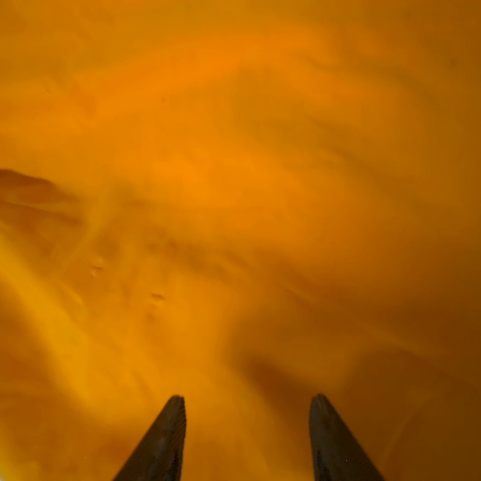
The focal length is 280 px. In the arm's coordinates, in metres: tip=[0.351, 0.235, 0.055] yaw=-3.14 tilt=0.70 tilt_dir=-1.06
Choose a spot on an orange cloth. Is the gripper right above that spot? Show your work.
Orange cloth: pixel (239, 205)
Going straight down, the gripper lands at: (264, 388)
Error right in the picture ≈ -0.010 m
Error up in the picture ≈ 0.071 m
Picture right, in the arm's axes = (cos(yaw), sin(yaw)) = (cos(-3.14), sin(-3.14)) = (-1.000, -0.002)
Picture up, in the arm's axes = (-sin(yaw), cos(yaw)) = (0.002, -1.000)
Move = error right × picture right + error up × picture up = -0.010 × (-1.000, -0.002) + 0.071 × (0.002, -1.000) = (0.010, -0.071) m
Goal = tip + move = (0.351, 0.235) + (0.010, -0.071) = (0.361, 0.164) m
Distance to move = √(0.010² + (-0.071)²) = 0.072 m
Lined up (within 0.02 m)? 0.072 ≥ 0.02, so no
